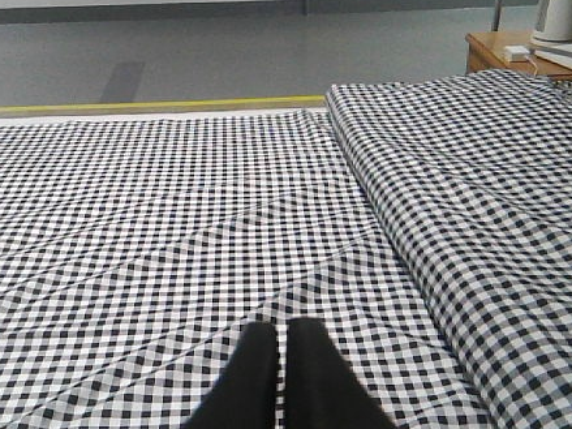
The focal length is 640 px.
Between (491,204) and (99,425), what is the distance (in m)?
0.598

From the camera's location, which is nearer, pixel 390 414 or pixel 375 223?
pixel 390 414

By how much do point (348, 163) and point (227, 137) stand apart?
0.301m

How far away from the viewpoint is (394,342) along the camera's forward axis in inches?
31.35

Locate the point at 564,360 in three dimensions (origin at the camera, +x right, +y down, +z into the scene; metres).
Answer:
(0.273, 0.143, 0.639)

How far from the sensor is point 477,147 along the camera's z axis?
111.9 centimetres

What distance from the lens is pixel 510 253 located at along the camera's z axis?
2.706 ft

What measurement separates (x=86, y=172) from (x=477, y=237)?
0.762 metres

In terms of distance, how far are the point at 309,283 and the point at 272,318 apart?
86mm

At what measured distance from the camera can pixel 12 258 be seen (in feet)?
3.225

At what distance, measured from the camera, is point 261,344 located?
10.7cm

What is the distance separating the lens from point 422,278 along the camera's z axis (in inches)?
33.40

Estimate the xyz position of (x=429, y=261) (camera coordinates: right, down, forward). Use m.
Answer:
(0.188, 0.062, 0.847)

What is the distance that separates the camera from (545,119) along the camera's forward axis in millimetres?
1183

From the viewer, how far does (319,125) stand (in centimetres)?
144.2

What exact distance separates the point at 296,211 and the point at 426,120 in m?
0.348

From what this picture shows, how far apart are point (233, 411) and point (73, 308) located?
0.839 meters

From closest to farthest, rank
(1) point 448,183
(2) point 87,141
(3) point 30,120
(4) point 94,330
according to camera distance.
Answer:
(4) point 94,330 → (1) point 448,183 → (2) point 87,141 → (3) point 30,120

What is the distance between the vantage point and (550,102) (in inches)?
49.11

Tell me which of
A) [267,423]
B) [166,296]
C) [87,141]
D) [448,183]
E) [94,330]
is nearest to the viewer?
[267,423]

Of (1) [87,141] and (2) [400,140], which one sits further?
(1) [87,141]

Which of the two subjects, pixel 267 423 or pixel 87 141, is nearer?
pixel 267 423

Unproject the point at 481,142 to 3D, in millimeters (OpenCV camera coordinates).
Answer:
(344, -126, 1133)
